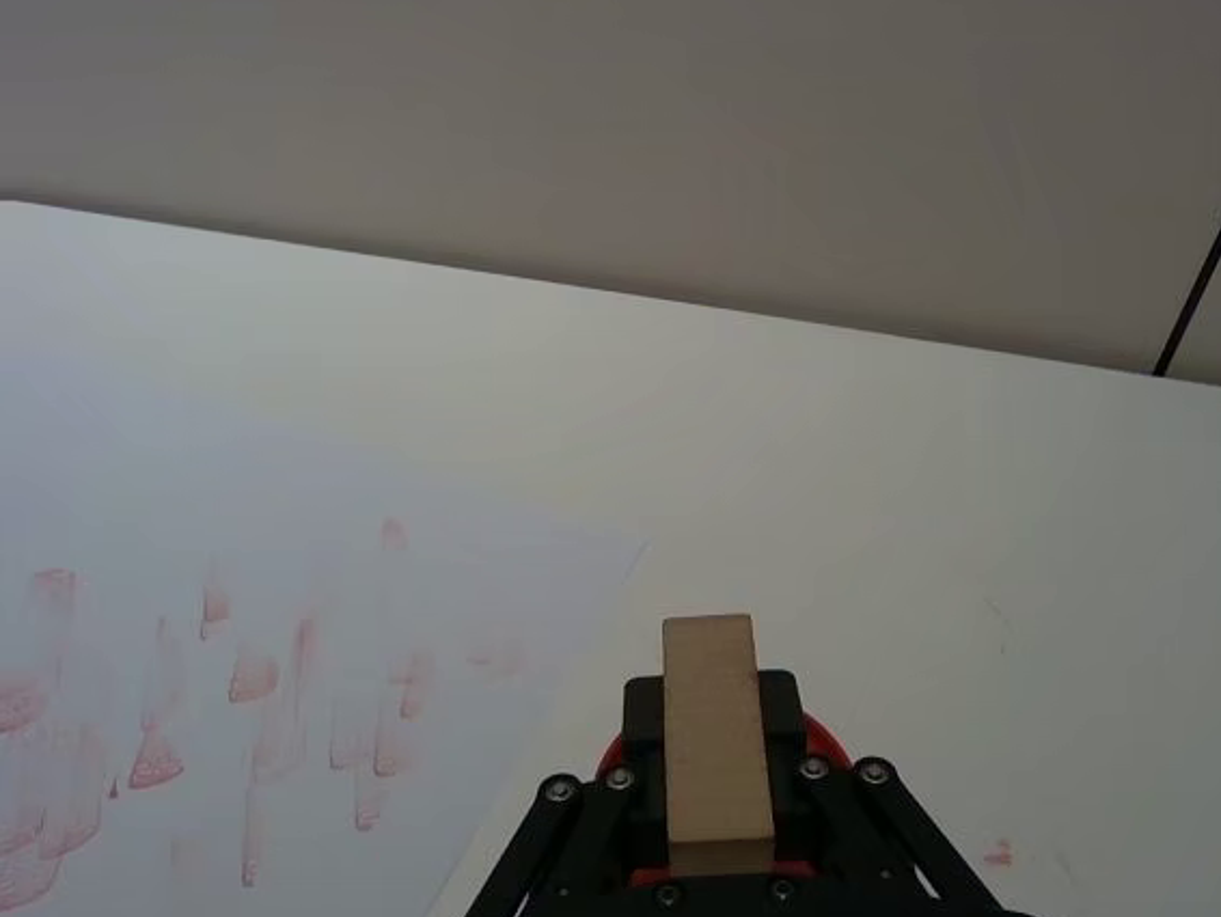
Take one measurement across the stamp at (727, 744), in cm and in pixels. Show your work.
Real span ≈ 1.8 cm
Opposite edges: (664, 748), (765, 742)
Span in the image = √((765 − 664)² + (748 − 742)²) = 101 px
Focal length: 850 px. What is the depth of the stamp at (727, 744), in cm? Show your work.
Depth = focal length × real span ÷ span in the image = 850 × 1.8 ÷ 101 = 15.1 cm
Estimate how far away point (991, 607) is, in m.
0.262
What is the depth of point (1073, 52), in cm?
27.5
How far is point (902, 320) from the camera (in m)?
0.362
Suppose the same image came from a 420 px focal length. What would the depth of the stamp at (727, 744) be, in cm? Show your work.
Depth = focal length × real span ÷ span in the image = 420 × 1.8 ÷ 101 = 7.5 cm
